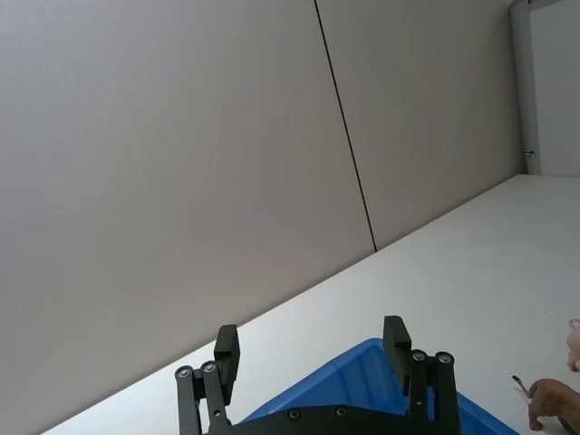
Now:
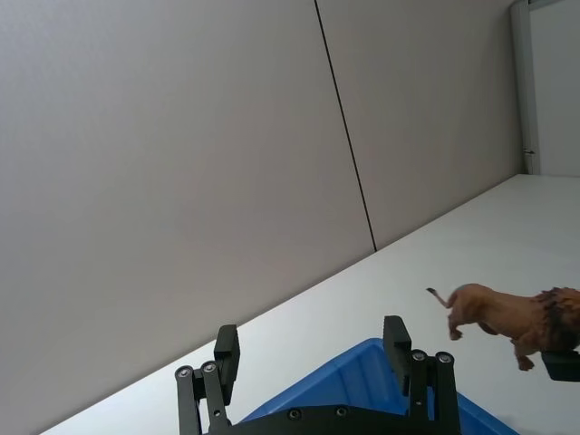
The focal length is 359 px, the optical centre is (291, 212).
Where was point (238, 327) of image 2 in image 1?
[238, 327]
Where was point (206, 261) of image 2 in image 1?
[206, 261]
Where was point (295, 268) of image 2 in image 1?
[296, 268]
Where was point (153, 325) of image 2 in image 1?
[153, 326]
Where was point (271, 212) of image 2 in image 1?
[271, 212]
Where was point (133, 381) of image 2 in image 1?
[133, 381]
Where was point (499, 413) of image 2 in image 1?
[500, 413]
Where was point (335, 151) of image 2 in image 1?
[335, 151]
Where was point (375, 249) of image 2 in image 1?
[375, 249]
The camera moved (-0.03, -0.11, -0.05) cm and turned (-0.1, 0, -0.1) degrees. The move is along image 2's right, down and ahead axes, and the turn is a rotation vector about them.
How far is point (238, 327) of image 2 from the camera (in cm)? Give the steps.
Match in image 1: (238, 327)
Lens distortion: small
With the camera's turn undone = (238, 327) rotated by (0.1, 0, 0.1) degrees = (238, 326)
Shift in y = 326 - 327 = -1 px, too small to triangulate
Depth by eye ~ 54.9 cm
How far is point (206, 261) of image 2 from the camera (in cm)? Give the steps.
Match in image 1: (206, 261)
Lens distortion: small
With the camera's turn undone = (206, 261) rotated by (0.1, 0, 0.1) degrees = (206, 260)
Shift in y = 260 - 261 = -1 px, too small to triangulate
Depth by eye ~ 52.1 cm
